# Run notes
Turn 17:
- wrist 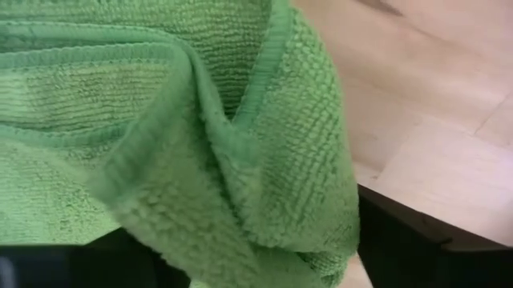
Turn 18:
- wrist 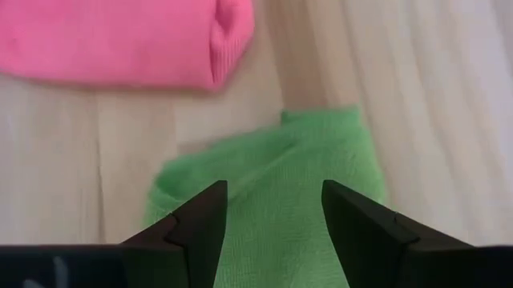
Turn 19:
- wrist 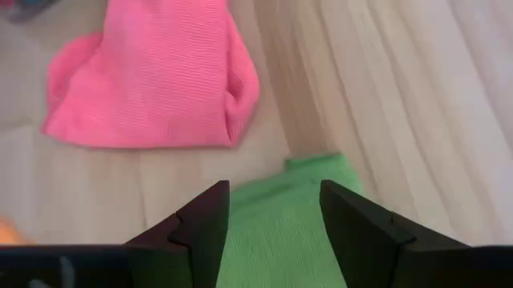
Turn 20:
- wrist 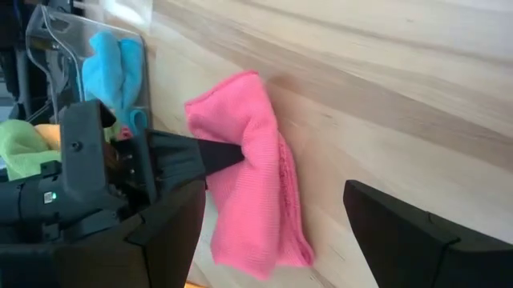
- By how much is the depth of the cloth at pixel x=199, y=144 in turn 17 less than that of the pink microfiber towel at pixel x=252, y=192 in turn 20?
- 4.6 inches
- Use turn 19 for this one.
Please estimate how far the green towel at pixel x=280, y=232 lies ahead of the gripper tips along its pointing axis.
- 1.9 inches
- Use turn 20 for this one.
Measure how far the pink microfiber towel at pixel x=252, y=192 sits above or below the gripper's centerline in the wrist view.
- 1.7 inches down
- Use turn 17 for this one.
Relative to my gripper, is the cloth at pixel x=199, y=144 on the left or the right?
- Left
